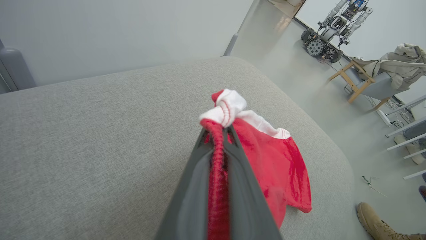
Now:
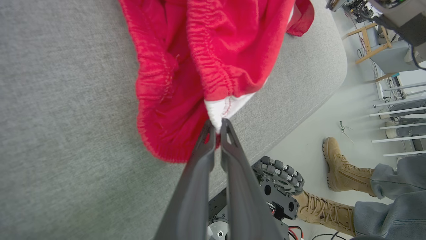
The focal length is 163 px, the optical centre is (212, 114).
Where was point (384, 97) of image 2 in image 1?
[392, 122]
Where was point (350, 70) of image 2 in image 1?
[346, 111]
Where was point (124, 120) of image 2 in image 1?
out of view
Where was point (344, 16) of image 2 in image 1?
[318, 63]
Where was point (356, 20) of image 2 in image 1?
[330, 61]
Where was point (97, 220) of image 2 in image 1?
out of view
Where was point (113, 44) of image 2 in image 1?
out of view
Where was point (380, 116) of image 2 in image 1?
[397, 144]
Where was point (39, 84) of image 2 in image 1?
out of view
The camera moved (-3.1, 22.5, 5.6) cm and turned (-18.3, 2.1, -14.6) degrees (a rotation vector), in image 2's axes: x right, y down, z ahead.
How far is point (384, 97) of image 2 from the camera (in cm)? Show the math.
Same point in image 1: (392, 122)
Lens distortion: too large to triangulate
Depth ≈ 182.8 cm
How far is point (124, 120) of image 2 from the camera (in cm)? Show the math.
Same point in image 1: out of view, so can't triangulate
Depth ≈ 10.2 cm
